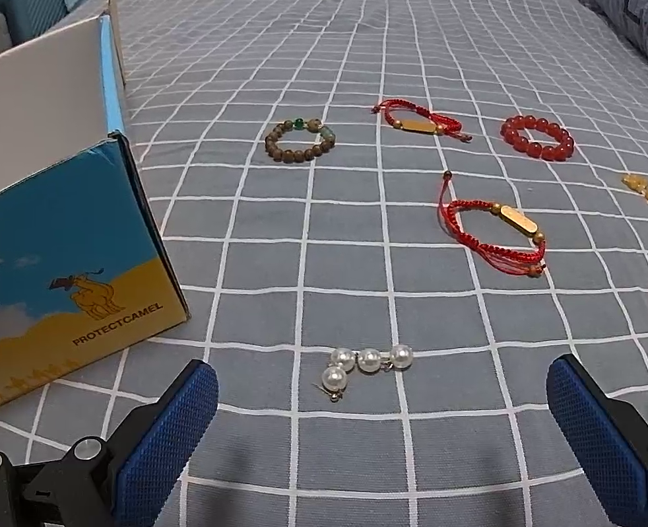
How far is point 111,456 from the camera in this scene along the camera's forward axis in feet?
0.23

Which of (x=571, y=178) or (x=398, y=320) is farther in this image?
(x=571, y=178)

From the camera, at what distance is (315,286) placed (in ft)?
0.75

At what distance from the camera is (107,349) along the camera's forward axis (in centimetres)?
19.6

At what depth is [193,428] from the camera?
10.0 cm

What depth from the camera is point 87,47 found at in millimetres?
263

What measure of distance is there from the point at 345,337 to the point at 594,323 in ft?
0.48

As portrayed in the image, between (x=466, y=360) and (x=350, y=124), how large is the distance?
23.9 cm

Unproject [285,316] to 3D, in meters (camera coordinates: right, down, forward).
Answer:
(-0.021, 0.028, 0.217)

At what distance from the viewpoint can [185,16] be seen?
69.8cm

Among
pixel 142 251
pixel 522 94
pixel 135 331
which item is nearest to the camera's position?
pixel 142 251

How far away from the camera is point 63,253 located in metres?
0.14

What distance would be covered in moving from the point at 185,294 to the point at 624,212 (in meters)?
0.34

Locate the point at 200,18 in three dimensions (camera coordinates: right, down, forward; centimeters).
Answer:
(-26.3, -47.9, 67.7)

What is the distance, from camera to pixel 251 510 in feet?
0.48

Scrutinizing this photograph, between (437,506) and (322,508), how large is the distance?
4.8 cm

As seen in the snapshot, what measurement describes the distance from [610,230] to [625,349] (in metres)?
0.11

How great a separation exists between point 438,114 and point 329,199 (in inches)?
6.49

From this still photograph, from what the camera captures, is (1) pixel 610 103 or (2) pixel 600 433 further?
(1) pixel 610 103

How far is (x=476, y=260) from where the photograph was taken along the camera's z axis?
0.23m

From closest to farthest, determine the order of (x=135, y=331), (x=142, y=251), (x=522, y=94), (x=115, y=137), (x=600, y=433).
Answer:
(x=600, y=433)
(x=115, y=137)
(x=142, y=251)
(x=135, y=331)
(x=522, y=94)

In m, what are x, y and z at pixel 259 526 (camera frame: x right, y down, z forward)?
(-0.031, 0.109, 0.143)

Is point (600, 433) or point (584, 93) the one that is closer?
point (600, 433)
